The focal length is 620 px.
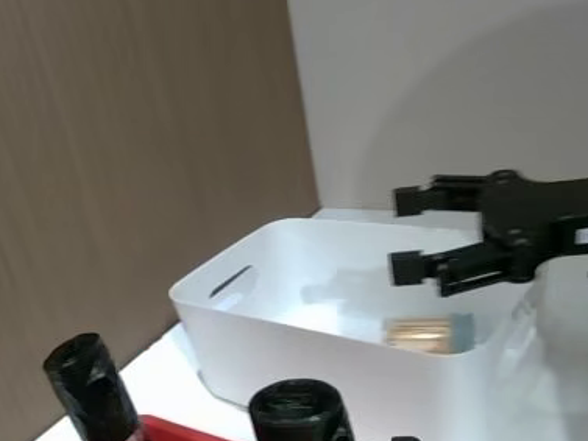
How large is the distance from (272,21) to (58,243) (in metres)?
0.474

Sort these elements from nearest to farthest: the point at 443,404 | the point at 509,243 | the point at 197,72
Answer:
the point at 509,243
the point at 443,404
the point at 197,72

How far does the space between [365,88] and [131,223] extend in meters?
0.419

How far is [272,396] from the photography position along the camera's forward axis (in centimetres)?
31.9

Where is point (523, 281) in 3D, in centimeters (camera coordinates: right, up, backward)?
(11.9, -3.2, -33.1)

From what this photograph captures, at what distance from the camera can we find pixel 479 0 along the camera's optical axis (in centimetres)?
80.0

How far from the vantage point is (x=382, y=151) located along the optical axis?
94.1 cm

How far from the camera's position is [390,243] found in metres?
0.639

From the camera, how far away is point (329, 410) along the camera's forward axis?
0.300 metres

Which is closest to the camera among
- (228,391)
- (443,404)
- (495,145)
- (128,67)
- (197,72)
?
(443,404)

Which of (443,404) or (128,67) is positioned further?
(128,67)

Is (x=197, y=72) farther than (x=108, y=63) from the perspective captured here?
Yes

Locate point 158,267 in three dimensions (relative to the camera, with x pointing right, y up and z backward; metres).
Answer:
(-0.160, -0.055, -0.712)

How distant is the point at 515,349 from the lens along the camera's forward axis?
50.8 centimetres

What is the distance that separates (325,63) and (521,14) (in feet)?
0.895

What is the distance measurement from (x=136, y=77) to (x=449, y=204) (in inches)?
16.22

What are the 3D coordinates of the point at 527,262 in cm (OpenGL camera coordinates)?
(12.0, -2.2, -32.7)

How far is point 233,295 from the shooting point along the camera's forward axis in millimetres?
639

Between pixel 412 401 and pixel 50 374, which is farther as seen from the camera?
pixel 412 401

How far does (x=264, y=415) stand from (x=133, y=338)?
41.8 centimetres

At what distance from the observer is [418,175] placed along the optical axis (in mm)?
928

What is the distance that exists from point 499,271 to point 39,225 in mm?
426

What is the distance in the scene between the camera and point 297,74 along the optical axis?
955mm
